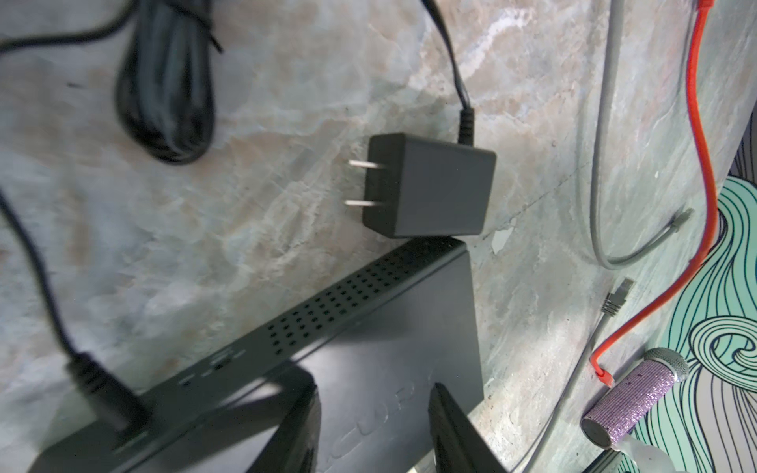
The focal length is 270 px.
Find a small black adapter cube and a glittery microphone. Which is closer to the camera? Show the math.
Small black adapter cube: pixel (429, 188), depth ~ 9.8 cm
Glittery microphone: pixel (650, 380), depth ~ 39.0 cm
Depths: 9.8 < 39.0
Answer: small black adapter cube
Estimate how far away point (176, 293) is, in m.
0.088
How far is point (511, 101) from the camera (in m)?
0.143
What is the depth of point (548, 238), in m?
0.199
